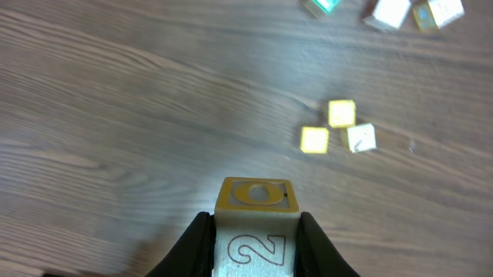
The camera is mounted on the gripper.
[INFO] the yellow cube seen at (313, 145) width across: 0.033 metres.
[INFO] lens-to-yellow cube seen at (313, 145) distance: 0.308 metres.
